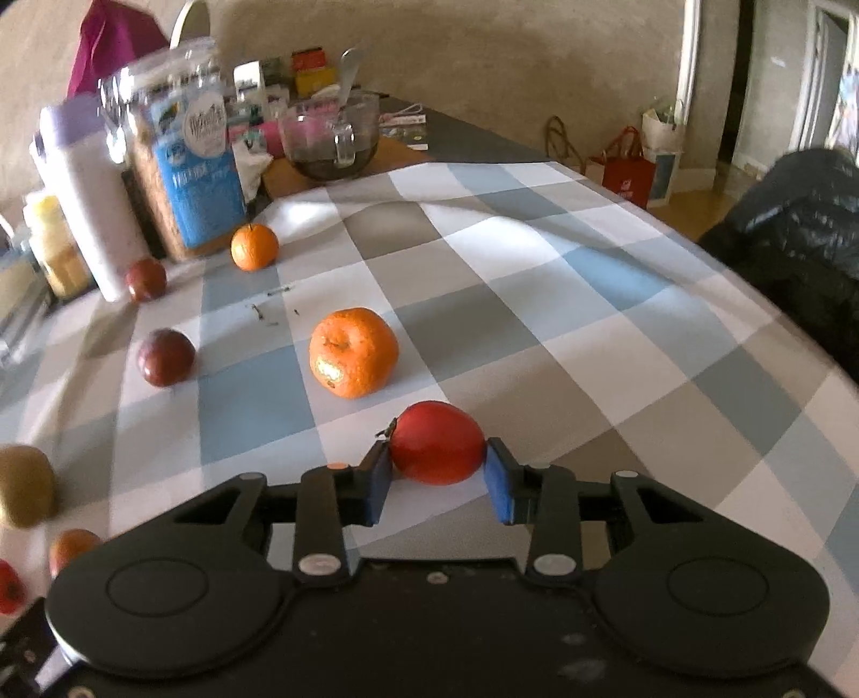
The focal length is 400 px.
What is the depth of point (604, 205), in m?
0.346
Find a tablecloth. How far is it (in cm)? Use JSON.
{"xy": [537, 300], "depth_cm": 24.5}
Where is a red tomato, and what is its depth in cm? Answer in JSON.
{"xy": [438, 442], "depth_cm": 12.8}
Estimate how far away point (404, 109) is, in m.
0.675
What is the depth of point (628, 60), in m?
1.437
